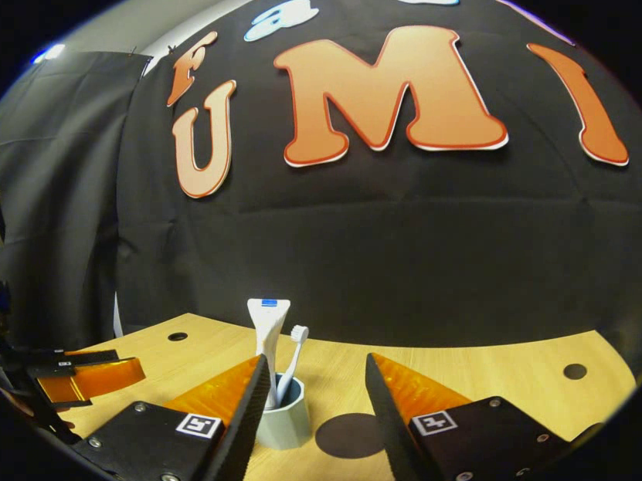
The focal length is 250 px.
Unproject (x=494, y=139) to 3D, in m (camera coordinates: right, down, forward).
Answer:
(0.243, -0.164, 0.254)

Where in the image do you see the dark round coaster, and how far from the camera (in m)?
(351, 436), 0.196 m

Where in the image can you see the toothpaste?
(268, 338)

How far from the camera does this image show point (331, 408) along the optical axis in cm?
25.4

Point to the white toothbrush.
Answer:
(294, 353)

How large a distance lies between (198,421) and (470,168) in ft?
1.28

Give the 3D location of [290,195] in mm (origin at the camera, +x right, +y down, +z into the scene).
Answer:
(-52, -89, 425)

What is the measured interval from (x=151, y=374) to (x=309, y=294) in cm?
36.1

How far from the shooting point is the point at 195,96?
513mm

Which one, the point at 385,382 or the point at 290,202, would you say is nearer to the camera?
the point at 385,382

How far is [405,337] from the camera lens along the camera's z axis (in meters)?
0.39

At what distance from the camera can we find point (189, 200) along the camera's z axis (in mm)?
568

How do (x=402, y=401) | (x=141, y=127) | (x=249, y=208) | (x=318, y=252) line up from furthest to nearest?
1. (x=141, y=127)
2. (x=249, y=208)
3. (x=318, y=252)
4. (x=402, y=401)

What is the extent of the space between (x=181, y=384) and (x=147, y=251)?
20.99 inches

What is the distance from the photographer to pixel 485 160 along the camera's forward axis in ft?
0.89

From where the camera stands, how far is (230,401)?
8.5cm

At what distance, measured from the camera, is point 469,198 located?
298 mm

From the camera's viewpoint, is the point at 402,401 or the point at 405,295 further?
the point at 405,295

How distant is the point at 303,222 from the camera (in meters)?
0.43

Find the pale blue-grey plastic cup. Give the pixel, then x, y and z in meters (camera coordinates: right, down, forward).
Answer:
(284,422), at (-0.033, 0.197, 0.173)

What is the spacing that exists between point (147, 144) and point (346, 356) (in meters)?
0.90
